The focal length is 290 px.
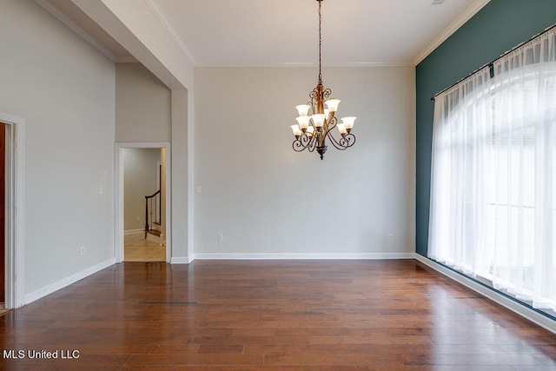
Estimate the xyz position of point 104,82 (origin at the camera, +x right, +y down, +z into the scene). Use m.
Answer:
(-2.96, -1.76, 4.88)

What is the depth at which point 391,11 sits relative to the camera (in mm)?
3721

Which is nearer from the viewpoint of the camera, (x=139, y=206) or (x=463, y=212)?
(x=463, y=212)

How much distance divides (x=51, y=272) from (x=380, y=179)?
523 cm

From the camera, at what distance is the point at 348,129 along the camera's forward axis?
10.3ft

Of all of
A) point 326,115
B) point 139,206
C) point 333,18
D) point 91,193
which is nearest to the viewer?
point 326,115

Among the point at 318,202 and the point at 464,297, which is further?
the point at 318,202

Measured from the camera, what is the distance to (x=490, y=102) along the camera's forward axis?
10.9 ft

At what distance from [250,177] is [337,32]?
275 centimetres

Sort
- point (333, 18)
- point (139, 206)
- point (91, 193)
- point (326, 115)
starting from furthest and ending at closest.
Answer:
point (139, 206) > point (91, 193) > point (333, 18) > point (326, 115)

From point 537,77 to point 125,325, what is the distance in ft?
15.1

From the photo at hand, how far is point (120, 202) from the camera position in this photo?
16.9 ft

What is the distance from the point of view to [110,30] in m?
3.03

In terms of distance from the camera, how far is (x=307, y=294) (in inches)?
141

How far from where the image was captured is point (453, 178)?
399 centimetres

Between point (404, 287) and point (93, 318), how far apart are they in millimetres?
3717

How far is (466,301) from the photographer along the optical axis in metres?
3.38

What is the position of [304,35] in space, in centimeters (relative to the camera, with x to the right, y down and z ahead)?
(40, -225, 427)

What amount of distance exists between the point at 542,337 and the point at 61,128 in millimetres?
5867

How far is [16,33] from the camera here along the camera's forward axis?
3189 mm

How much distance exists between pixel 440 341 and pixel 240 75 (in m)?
4.89

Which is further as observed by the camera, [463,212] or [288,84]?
[288,84]

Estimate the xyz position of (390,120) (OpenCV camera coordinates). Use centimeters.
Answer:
(208, -121, 529)
